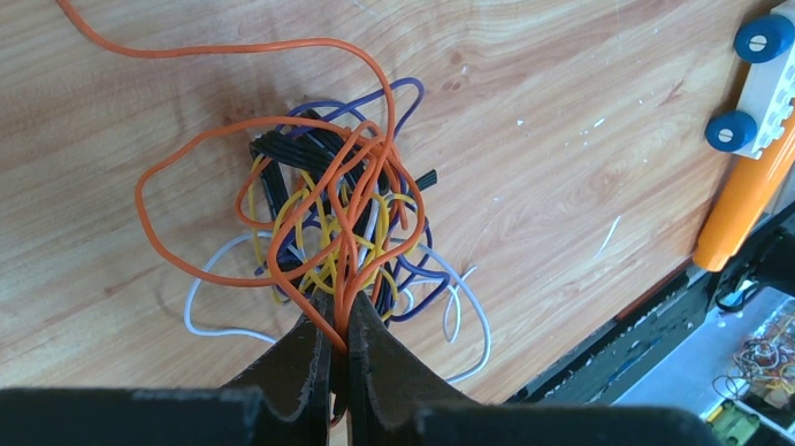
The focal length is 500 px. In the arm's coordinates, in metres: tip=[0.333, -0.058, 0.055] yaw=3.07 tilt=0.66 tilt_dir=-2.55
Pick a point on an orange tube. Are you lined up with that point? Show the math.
Orange tube: pixel (757, 175)
Where the gripper would land, going straight down: (274, 234)
Offset right in the picture: about 0.411 m
Offset up in the picture: about -0.051 m, ignoring height (the point only appears above the landing spot because of the viewpoint)
Picture right, in the arm's axes = (cos(yaw), sin(yaw)) = (cos(3.07), sin(3.07)) = (-0.997, 0.072)
Picture up, in the arm's axes = (-sin(yaw), cos(yaw)) = (-0.072, -0.997)
Move = offset right * picture right + offset up * picture up = 0.411 * (-0.997, 0.072) + (-0.051) * (-0.072, -0.997) = (-0.406, 0.080) m
Goal = tip + move = (0.333, -0.058) + (-0.406, 0.080) = (-0.073, 0.022) m
Distance to move = sqrt((-0.406)^2 + 0.080^2) = 0.414 m
Lined up (within 0.02 m)? 0.414 >= 0.02, so no
